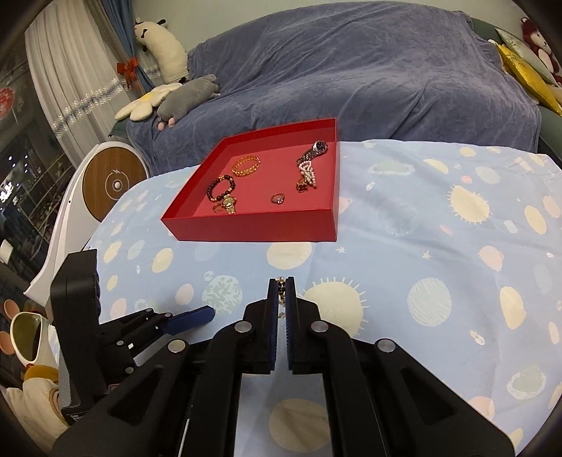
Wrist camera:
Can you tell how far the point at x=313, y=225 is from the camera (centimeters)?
The camera is 21.9 cm from the point at x=313, y=225.
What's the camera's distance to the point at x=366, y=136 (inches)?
28.0 in or so.
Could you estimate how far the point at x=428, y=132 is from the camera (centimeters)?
I'd estimate 60.8 cm.
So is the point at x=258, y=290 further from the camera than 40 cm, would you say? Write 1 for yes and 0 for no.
0
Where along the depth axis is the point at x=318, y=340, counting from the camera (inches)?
About 2.9 in.
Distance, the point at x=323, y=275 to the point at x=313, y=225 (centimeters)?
5.2 cm or so.
